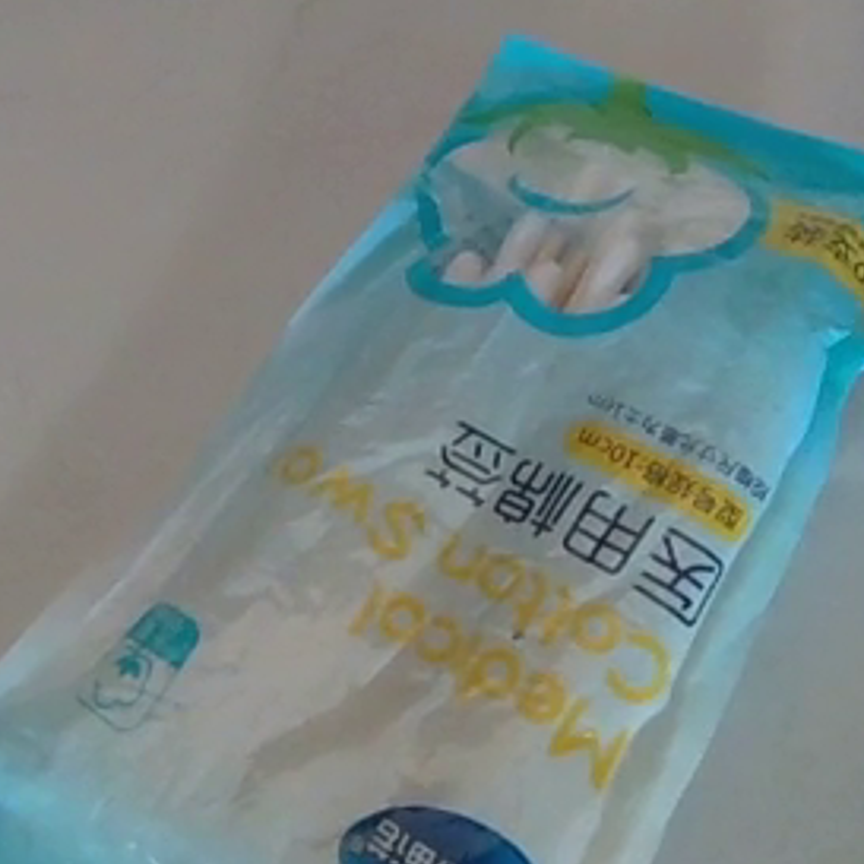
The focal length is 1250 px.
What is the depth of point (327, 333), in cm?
19.9
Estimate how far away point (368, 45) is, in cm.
26.0
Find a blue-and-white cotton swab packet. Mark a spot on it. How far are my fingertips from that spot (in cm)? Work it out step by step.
Where the fingertips would meet: at (410, 726), depth ≈ 9.4 cm
Blue-and-white cotton swab packet: at (495, 602), depth ≈ 16.3 cm
Forward = object depth - fingertip depth = 16.3 - 9.4 = 6.9 cm
Right of the fingertips ≈ 1.2 cm
Down from the fingertips ≈ 0.8 cm
Total distance = sqrt(forward^2 + right^2 + down^2) = sqrt(6.9^2 + 1.2^2 + 0.8^2) = 7.0 cm
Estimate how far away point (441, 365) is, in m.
0.189
